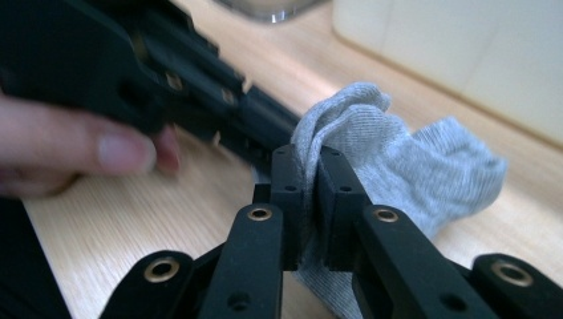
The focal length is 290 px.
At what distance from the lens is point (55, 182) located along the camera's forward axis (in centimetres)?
13.9

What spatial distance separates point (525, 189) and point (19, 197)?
248 mm

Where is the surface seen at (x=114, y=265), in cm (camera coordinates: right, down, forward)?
(-7.2, 4.6, 12.4)

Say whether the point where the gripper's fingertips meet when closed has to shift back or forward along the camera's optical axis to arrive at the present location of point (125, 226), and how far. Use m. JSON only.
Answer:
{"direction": "forward", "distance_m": 0.022}

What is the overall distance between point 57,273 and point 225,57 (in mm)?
161

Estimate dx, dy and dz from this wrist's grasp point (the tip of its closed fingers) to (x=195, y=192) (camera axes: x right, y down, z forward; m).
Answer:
(-0.051, 0.010, 0.032)

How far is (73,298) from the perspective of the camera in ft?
0.383

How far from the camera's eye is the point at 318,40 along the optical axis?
22.0 centimetres

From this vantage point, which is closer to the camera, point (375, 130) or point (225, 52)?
point (375, 130)

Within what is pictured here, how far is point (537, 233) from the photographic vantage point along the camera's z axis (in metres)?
0.126

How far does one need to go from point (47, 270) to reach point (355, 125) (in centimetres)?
14.2

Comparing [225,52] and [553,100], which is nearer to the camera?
[553,100]

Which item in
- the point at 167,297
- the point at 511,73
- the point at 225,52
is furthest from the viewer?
the point at 225,52

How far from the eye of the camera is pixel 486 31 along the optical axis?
0.141 m

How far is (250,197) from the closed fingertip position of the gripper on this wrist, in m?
0.040

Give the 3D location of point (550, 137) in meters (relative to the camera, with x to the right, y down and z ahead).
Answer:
(0.140, -0.011, 0.149)

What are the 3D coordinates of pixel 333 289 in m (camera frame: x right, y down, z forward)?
(0.016, 0.039, 0.086)

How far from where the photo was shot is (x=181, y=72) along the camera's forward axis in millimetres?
101

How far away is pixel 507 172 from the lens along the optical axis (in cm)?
14.5

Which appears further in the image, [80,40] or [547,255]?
[547,255]

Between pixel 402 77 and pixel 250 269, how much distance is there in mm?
179

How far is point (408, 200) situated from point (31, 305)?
6.05 inches

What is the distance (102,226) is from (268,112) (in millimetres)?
97

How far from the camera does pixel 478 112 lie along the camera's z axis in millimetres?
170

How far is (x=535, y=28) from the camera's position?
0.127 m

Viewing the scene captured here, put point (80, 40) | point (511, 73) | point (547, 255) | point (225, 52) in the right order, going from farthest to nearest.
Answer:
1. point (225, 52)
2. point (511, 73)
3. point (547, 255)
4. point (80, 40)

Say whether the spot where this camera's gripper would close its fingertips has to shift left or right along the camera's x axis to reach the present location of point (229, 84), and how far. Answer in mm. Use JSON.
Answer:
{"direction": "left", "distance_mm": 32}
